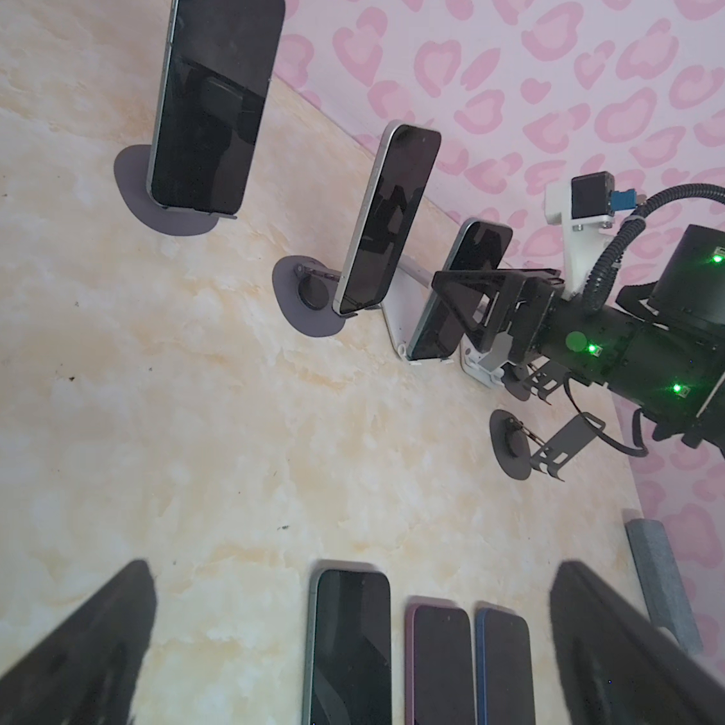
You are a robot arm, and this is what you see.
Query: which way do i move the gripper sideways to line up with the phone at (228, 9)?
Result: Left
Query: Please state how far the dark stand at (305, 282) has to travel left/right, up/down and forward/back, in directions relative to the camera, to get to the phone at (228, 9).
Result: Left 3 cm, up 14 cm, back 15 cm
